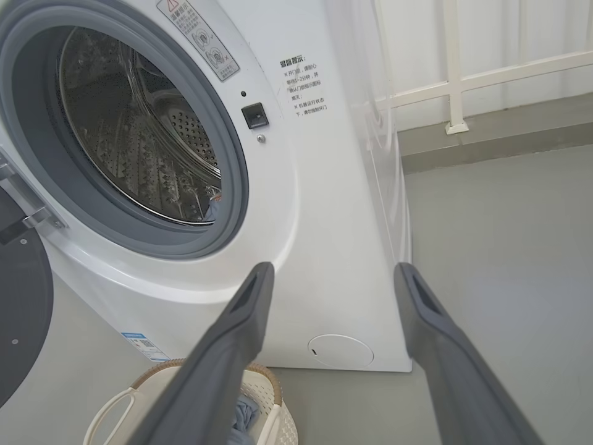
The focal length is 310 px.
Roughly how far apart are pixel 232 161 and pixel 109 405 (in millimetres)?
408

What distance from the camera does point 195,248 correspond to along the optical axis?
0.417 m

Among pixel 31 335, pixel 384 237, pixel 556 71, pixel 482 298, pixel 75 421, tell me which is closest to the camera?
pixel 384 237

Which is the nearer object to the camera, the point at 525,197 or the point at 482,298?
the point at 482,298

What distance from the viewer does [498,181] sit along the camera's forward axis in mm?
733

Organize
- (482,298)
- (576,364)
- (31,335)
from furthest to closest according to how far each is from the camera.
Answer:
(482,298), (31,335), (576,364)

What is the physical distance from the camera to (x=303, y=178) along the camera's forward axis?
0.284 m

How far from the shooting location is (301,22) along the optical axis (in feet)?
0.685

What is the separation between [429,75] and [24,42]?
0.866m

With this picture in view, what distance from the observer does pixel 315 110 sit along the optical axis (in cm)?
24.3

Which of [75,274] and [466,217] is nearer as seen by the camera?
[75,274]

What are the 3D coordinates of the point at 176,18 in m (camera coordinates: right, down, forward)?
(-0.099, -0.168, 0.251)

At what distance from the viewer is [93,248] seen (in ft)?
1.593

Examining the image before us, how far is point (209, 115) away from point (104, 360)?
0.698 m

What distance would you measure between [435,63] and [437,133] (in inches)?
7.98

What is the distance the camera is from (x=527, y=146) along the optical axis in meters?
0.759

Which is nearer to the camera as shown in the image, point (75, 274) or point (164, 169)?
point (75, 274)

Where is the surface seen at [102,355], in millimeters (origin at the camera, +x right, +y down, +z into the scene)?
(-452, 311, 735)

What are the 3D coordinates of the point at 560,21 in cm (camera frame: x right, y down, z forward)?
(66.7, -51.1, 67.0)

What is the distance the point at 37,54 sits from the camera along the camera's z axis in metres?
0.345

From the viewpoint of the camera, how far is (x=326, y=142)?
0.837 ft

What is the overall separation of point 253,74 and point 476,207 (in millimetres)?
648

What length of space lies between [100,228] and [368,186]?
393 mm
